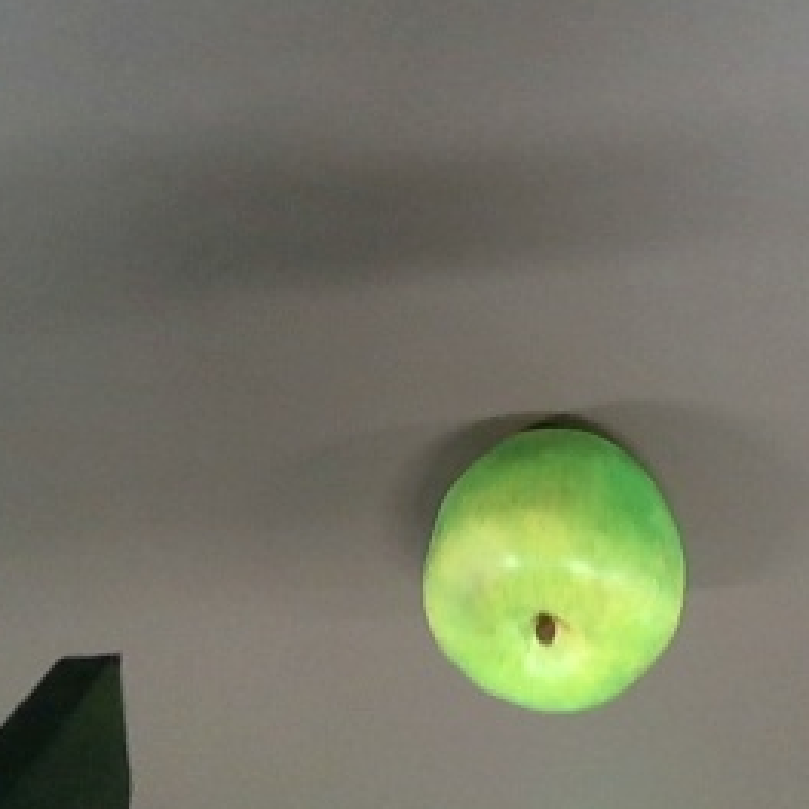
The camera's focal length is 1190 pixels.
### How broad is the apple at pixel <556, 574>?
8.2 centimetres wide.

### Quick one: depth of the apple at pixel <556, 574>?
I'd estimate 34.2 centimetres.

